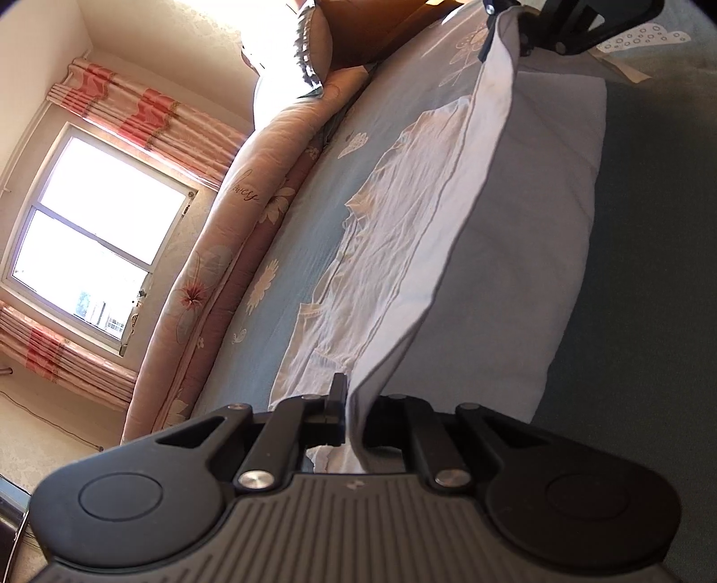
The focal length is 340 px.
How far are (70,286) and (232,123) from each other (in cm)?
183.1

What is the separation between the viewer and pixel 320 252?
0.55 metres

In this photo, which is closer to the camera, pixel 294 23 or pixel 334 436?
pixel 334 436

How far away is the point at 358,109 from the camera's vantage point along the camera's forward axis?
2.828 ft

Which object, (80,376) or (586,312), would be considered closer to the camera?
(586,312)

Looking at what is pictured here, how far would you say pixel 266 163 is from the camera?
2.910ft

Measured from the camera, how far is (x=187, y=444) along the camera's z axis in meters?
0.07

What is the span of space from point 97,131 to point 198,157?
0.95 meters

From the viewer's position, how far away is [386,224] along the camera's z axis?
395 millimetres

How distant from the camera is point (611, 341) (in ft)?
0.45

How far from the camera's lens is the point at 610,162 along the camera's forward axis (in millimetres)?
166

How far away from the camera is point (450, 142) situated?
0.34 m

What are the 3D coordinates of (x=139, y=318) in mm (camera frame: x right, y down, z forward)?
(-1637, 115, 2156)

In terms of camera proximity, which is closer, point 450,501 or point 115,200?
point 450,501

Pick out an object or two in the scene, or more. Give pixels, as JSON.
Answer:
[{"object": "window", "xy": [90, 233]}]

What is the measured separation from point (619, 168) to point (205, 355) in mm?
1007

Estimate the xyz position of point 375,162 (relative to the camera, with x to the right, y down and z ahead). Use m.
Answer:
(0.034, -0.237, 0.527)

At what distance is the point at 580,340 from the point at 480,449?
12.6 centimetres
